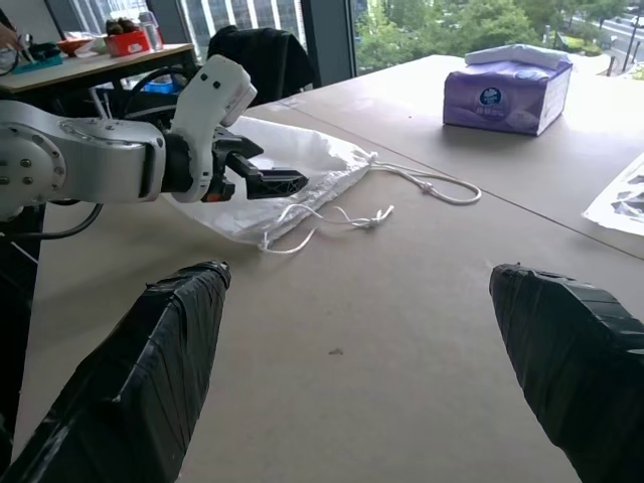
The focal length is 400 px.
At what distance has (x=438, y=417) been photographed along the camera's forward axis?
21.6cm

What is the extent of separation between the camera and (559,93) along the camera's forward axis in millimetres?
505

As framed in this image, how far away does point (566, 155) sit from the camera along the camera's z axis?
1.478 ft

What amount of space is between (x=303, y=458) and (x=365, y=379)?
0.06 m

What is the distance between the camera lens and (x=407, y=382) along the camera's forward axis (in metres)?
0.24

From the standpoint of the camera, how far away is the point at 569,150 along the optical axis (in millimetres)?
460

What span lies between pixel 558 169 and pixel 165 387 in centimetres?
47.1

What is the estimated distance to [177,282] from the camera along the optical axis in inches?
3.17

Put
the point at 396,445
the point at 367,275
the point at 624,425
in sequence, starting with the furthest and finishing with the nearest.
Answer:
the point at 367,275 → the point at 396,445 → the point at 624,425

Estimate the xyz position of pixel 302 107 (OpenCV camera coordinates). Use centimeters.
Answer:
(-2.4, -26.1, 76.1)

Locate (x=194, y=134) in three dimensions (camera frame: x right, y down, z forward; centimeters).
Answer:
(-10.1, -9.2, 33.4)

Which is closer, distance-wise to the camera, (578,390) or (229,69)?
(578,390)

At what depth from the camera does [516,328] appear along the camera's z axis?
8.9 cm

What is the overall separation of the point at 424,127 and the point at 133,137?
1.397 feet

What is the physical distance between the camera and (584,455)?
0.226 ft

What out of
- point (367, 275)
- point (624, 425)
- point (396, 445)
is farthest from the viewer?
point (367, 275)

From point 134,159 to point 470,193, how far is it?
315mm

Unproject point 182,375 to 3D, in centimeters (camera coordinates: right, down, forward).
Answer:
(-2.4, 2.4, 7.2)

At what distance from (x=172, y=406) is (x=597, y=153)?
52.6 centimetres

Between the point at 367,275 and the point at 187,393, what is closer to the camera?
the point at 187,393

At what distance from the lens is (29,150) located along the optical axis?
0.838 ft

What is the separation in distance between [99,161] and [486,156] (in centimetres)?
40.9

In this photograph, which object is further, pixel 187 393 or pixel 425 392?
pixel 425 392
